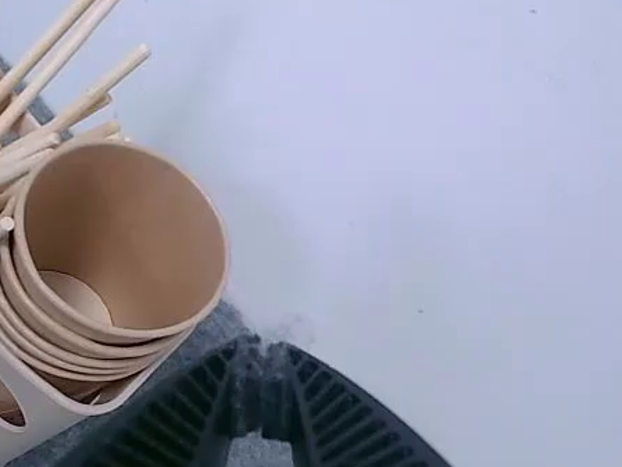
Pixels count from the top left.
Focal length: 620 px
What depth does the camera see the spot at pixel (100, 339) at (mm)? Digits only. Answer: 198
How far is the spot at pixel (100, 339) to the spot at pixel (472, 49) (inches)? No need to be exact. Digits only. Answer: 10
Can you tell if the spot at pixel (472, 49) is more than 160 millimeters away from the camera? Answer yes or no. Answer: yes
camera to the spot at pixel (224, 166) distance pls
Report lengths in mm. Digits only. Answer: 437
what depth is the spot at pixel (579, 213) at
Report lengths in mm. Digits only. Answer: 360
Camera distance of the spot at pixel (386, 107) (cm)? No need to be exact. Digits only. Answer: 37
